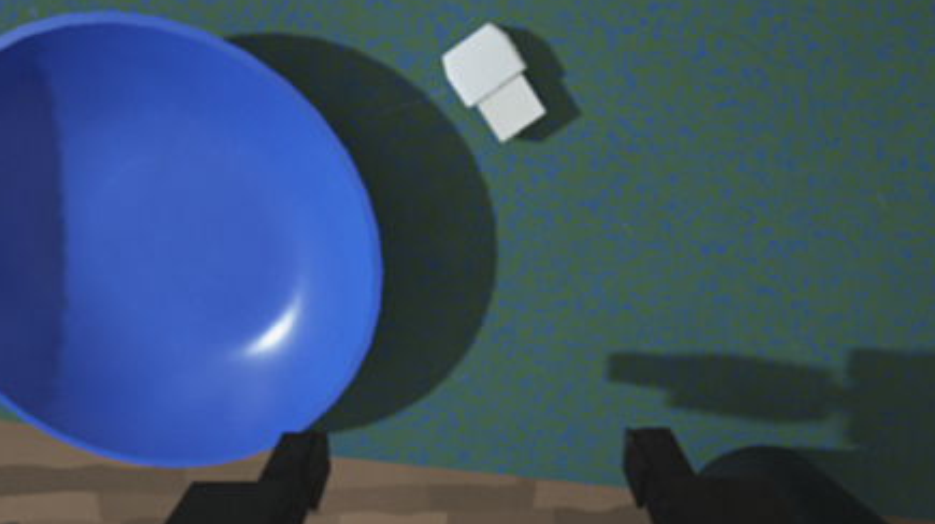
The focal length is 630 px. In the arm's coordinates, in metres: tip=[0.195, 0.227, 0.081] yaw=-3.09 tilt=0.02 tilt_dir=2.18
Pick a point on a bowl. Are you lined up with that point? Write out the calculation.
Bowl: pixel (140, 239)
Going straight down, the gripper lands at: (472, 322)
Offset right in the picture ~ -0.124 m
Offset up in the picture ~ 0.037 m
Picture right, in the arm's axes = (cos(yaw), sin(yaw)) = (cos(-3.09), sin(-3.09)) = (-0.999, -0.052)
Picture up, in the arm's axes = (-sin(yaw), cos(yaw)) = (0.052, -0.999)
Move = offset right * picture right + offset up * picture up = -0.124 * (-0.999, -0.052) + 0.037 * (0.052, -0.999) = (0.126, -0.031) m
New position = tip + move = (0.195, 0.227) + (0.126, -0.031) = (0.321, 0.196) m
Length of the move = sqrt(0.126**2 + (-0.031)**2) = 0.130 m
Lined up (within 0.02 m)? 0.130 >= 0.02, so no
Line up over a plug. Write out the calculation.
Plug: pixel (493, 80)
Going straight down, the gripper lands at: (472, 322)
Offset right in the picture ~ 0.008 m
Offset up in the picture ~ 0.094 m
Picture right, in the arm's axes = (cos(yaw), sin(yaw)) = (cos(-3.09), sin(-3.09)) = (-0.999, -0.052)
Picture up, in the arm's axes = (-sin(yaw), cos(yaw)) = (0.052, -0.999)
Move = offset right * picture right + offset up * picture up = 0.008 * (-0.999, -0.052) + 0.094 * (0.052, -0.999) = (-0.003, -0.094) m
New position = tip + move = (0.195, 0.227) + (-0.003, -0.094) = (0.192, 0.133) m
Length of the move = sqrt((-0.003)**2 + (-0.094)**2) = 0.094 m
Lined up before the move (within 0.02 m)? 0.094 >= 0.02, so no
